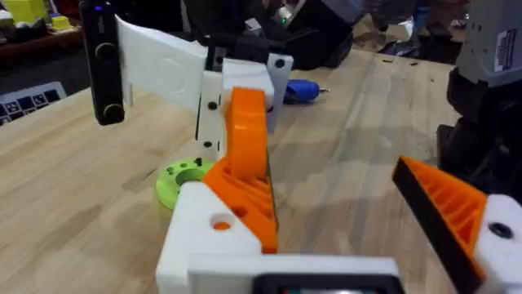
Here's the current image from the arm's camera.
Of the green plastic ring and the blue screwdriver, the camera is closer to the green plastic ring.
